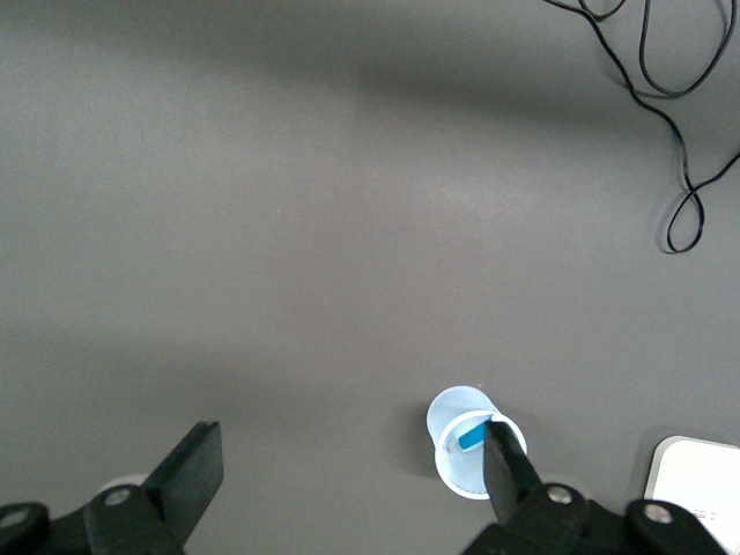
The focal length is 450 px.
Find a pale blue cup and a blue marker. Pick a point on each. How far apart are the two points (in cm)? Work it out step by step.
Pale blue cup: at (452, 412), depth ~ 47.5 cm
Blue marker: at (470, 436), depth ~ 47.7 cm
Difference in the image plane ~ 3.3 cm
Depth difference = 47.7 - 47.5 = 0.2 cm
Straight-line distance = sqrt(difference in the image plane**2 + depth difference**2) = sqrt(3.3**2 + 0.2**2) = 3.3 cm
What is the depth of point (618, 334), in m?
0.527
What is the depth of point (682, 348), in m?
0.530
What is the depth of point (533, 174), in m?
0.511
